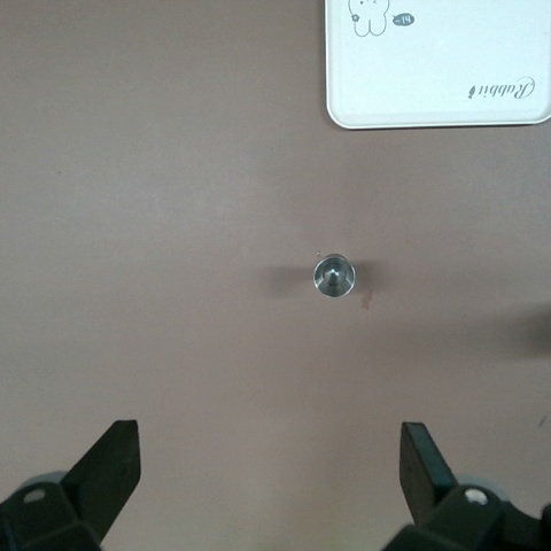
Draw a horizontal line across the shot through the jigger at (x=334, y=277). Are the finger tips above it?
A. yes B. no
B
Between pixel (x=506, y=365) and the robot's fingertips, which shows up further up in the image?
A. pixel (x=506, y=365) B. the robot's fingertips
A
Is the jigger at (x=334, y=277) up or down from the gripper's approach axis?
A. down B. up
B
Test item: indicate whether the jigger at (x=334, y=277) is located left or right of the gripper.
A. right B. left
A
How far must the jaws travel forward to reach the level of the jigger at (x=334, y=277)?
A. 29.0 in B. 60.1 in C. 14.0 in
C
